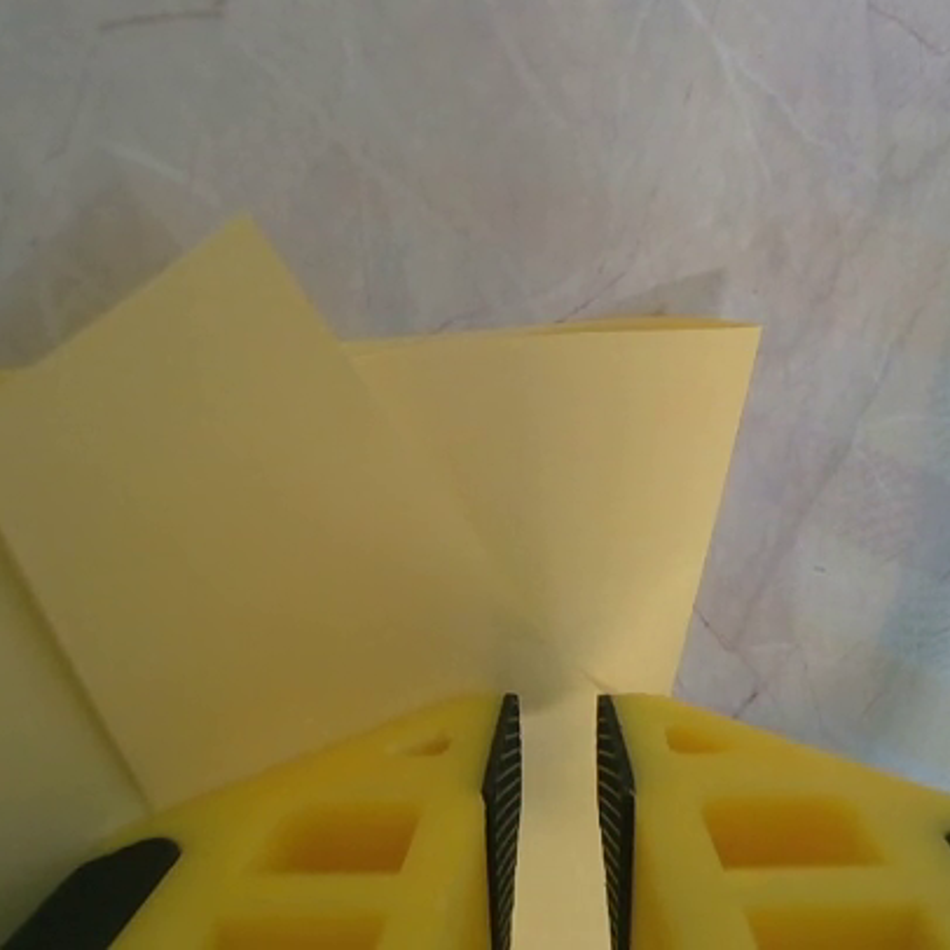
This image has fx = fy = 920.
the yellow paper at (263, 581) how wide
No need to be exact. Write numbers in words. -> Twenty-eight millimetres
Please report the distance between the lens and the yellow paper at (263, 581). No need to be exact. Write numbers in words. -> Sixty-six millimetres
